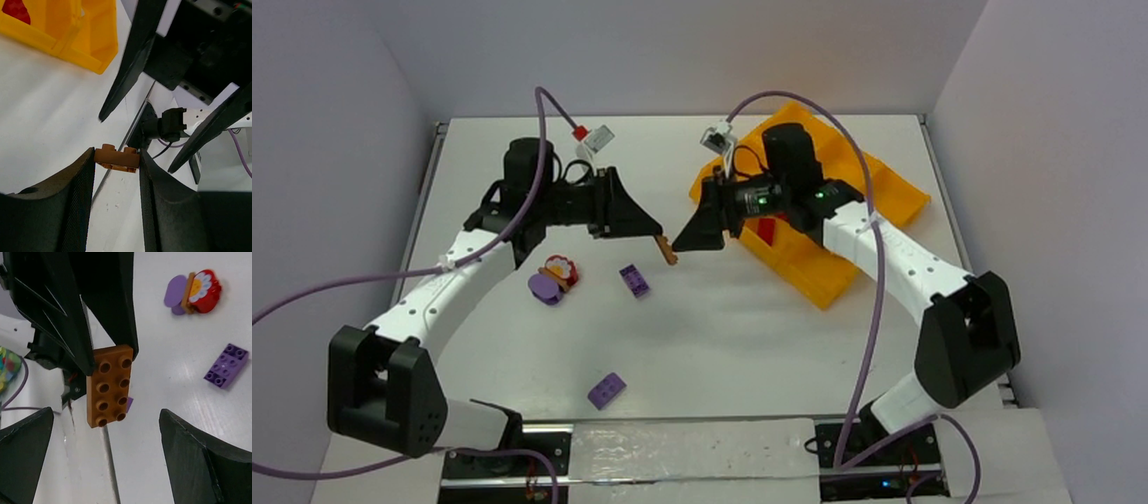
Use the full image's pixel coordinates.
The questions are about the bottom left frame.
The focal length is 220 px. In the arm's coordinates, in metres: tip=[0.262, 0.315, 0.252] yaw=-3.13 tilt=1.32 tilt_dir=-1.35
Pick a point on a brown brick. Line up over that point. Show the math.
Brown brick: at (109, 386)
Going straight down, the gripper lands at: (123, 417)
Error right in the image ≈ 0.004 m
Error up in the image ≈ 0.016 m
Image right, in the arm's axes = (cos(yaw), sin(yaw)) = (cos(-3.13), sin(-3.13)) = (-1.000, -0.012)
Image up, in the arm's axes = (-sin(yaw), cos(yaw)) = (0.012, -1.000)
Move = error right * image right + error up * image up = 0.004 * (-1.000, -0.012) + 0.016 * (0.012, -1.000) = (-0.004, -0.016) m
New position = tip + move = (0.262, 0.315) + (-0.004, -0.016) = (0.258, 0.299) m
Distance to move = sqrt((-0.004)^2 + (-0.016)^2) = 0.016 m
Already lined up (within 0.02 m)? 0.016 < 0.02, so yes
